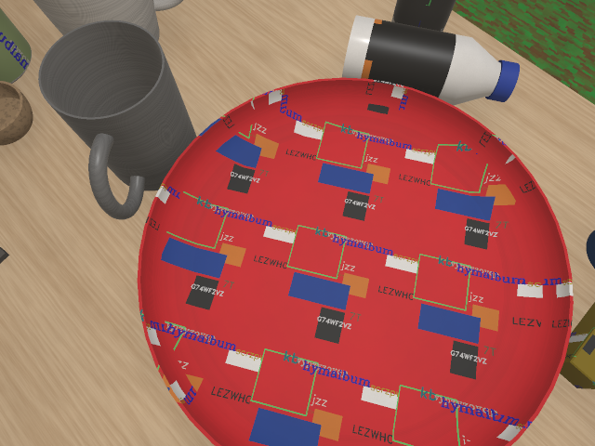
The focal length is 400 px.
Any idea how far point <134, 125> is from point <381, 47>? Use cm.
18.7
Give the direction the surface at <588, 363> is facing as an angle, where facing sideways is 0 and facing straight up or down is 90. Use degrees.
90
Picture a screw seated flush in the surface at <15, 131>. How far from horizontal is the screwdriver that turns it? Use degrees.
9
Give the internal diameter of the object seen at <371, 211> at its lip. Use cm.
27.2
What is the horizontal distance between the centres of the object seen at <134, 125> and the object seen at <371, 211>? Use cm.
17.9
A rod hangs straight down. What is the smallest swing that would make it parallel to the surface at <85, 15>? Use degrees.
4
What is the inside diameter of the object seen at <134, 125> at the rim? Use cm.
7.1
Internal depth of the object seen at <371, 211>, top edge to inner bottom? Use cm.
3.1
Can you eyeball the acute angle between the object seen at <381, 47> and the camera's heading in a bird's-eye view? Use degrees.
76
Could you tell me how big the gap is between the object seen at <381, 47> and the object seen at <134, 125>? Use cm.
12.4
